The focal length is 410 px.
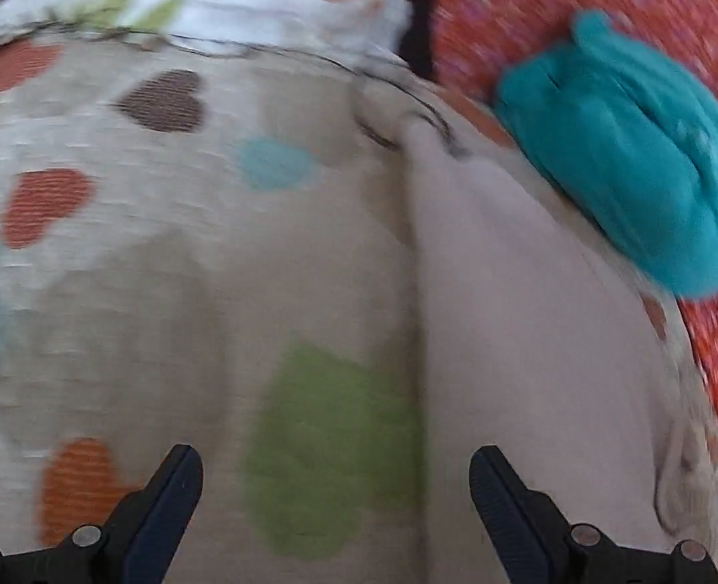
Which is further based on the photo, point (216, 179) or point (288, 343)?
point (216, 179)

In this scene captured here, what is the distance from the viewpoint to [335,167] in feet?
0.850

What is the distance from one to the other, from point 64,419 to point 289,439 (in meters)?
0.093

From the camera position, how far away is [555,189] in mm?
382

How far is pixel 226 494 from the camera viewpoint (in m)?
0.134

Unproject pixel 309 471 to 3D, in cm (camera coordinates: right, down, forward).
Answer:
(-1.9, 7.1, 15.1)

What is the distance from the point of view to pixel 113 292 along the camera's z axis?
0.163 metres

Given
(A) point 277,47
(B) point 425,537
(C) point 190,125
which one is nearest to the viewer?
(B) point 425,537

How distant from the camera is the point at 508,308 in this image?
19.4 cm

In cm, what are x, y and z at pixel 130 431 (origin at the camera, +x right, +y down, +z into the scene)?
(-8.7, 5.2, 13.2)

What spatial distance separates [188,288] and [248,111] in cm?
15.5

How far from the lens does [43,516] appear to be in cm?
9.8

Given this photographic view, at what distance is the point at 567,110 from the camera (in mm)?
339

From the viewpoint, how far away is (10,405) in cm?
11.5

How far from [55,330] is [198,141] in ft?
0.484

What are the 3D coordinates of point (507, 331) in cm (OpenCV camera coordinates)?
(7.0, 1.7, 18.3)

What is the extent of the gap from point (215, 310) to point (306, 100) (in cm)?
19.9

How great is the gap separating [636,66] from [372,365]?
1.356 ft

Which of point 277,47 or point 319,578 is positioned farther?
point 277,47

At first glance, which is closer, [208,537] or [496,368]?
[208,537]

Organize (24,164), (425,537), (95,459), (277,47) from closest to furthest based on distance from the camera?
(95,459) → (425,537) → (24,164) → (277,47)

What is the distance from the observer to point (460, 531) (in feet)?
0.429

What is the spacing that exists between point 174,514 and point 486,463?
0.081 m
